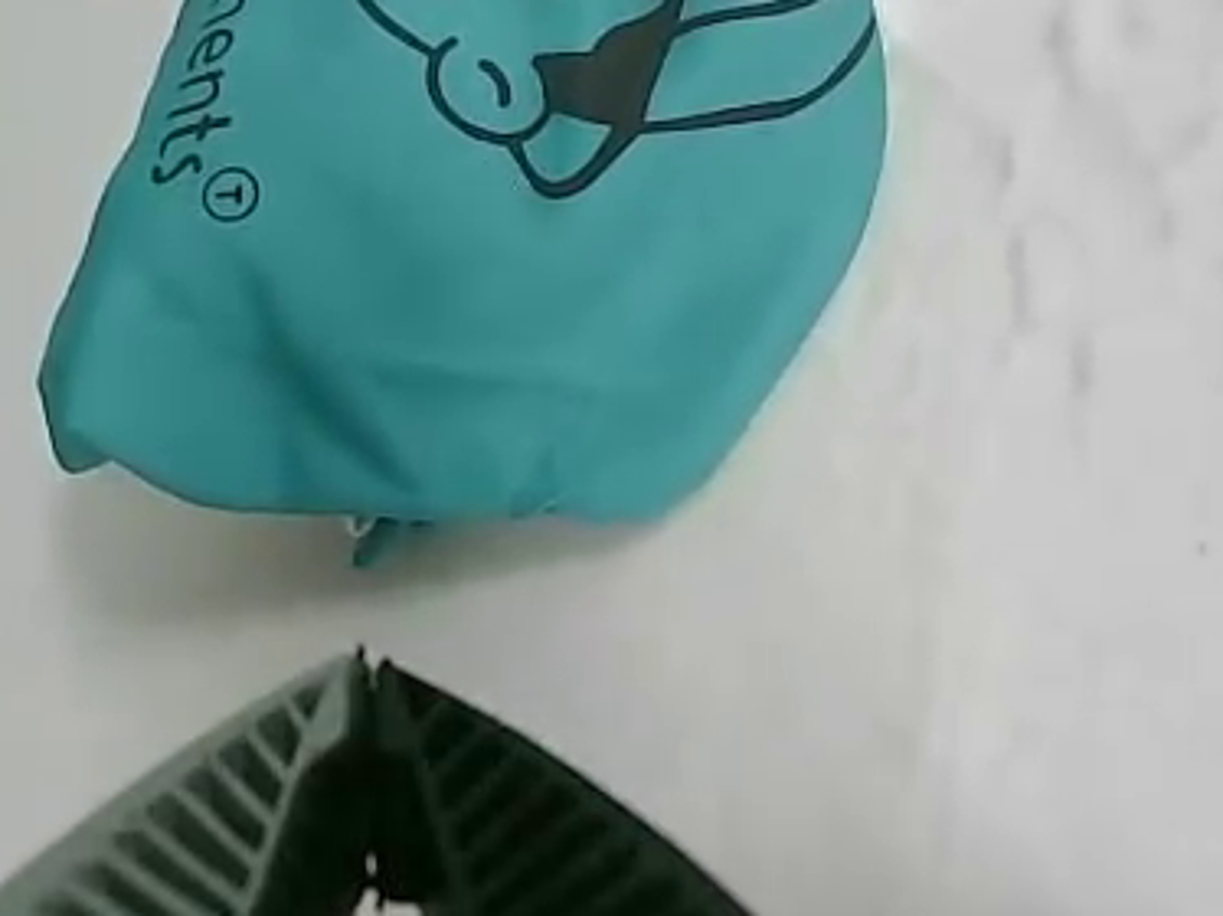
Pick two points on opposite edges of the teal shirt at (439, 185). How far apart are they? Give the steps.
Physical size ≈ 15.4 cm
Edges: (154, 84), (817, 321)
Size in the image = √((817 - 154)² + (321 - 84)²) = 704 px
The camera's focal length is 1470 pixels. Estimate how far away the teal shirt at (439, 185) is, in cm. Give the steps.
Distance = focal length × physical size / size in the image = 1470 × 15.4 / 704 = 32.2 cm
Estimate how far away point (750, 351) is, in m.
0.293
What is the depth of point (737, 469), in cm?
29.9
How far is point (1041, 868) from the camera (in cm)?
25.2
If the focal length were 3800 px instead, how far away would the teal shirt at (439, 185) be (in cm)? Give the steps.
Distance = focal length × physical size / size in the image = 3800 × 15.4 / 704 = 83.1 cm
